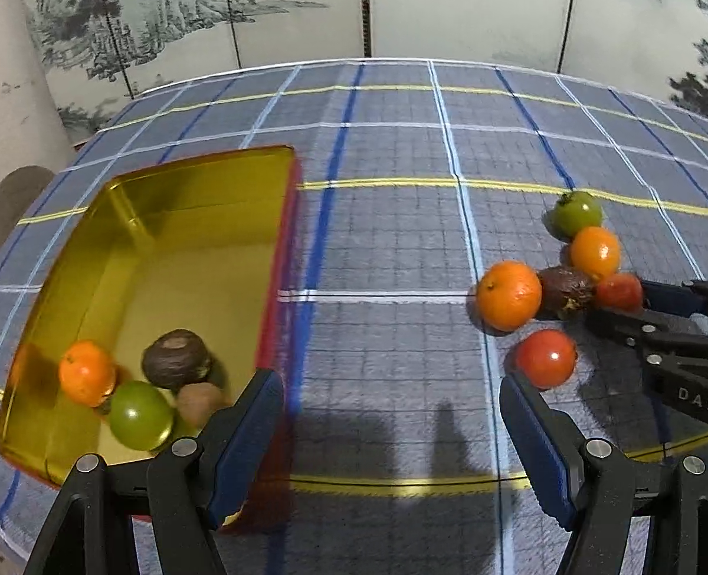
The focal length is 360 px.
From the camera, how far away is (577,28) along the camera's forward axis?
58.9 cm

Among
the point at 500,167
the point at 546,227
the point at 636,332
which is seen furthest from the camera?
the point at 500,167

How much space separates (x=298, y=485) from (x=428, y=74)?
507mm

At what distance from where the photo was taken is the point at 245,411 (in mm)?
89

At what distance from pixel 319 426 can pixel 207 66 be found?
1.249 metres

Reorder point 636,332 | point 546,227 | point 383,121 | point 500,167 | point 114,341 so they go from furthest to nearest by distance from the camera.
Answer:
point 383,121 > point 500,167 > point 546,227 > point 114,341 > point 636,332

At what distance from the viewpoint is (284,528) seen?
0.140 metres

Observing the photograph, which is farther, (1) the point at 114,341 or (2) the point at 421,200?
(2) the point at 421,200

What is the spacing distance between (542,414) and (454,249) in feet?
0.538

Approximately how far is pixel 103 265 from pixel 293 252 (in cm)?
17.6

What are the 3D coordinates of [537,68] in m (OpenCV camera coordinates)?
(0.455, -0.561, 0.710)

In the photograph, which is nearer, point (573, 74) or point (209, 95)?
point (209, 95)

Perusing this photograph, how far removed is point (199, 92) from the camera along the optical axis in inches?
19.02

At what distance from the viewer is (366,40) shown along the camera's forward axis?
73.7cm

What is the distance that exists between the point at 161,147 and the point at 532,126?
43.5 centimetres

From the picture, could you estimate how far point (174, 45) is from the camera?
3.014ft

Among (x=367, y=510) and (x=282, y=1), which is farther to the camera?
(x=282, y=1)

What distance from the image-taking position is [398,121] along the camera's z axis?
0.349 meters

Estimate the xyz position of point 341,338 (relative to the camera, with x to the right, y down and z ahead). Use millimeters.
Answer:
(-7, 29, 201)

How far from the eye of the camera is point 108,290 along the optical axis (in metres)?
0.236

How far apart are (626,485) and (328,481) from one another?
0.132 m

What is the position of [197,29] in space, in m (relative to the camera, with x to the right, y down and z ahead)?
(-0.537, -0.825, 0.880)

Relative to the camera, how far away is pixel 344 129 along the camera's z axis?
1.130 ft
